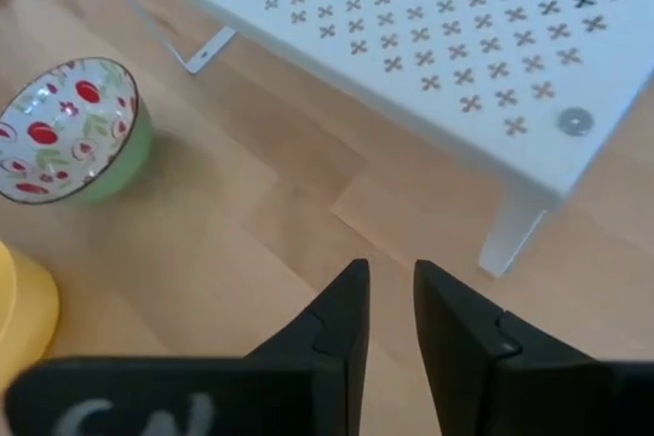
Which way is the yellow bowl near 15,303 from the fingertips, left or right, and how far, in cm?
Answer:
Left by 23.3 centimeters.
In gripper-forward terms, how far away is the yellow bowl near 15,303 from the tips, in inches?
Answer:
4.9 inches.
